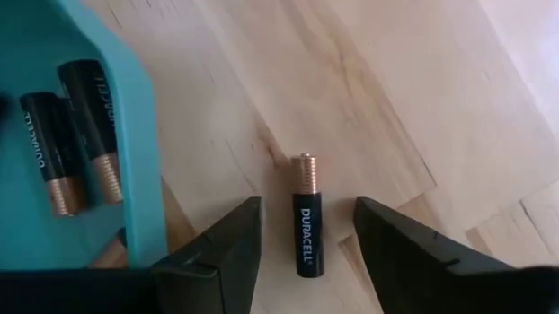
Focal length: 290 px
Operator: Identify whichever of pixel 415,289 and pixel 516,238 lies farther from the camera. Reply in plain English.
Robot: Pixel 516,238 is farther.
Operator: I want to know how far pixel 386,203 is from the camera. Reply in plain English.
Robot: It's roughly 106mm from the lens.
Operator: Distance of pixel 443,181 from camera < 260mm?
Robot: yes
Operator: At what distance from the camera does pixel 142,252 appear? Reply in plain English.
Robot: 76mm, roughly.
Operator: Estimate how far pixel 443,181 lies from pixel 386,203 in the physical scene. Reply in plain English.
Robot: 22mm or so.
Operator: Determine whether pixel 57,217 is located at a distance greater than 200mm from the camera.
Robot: no
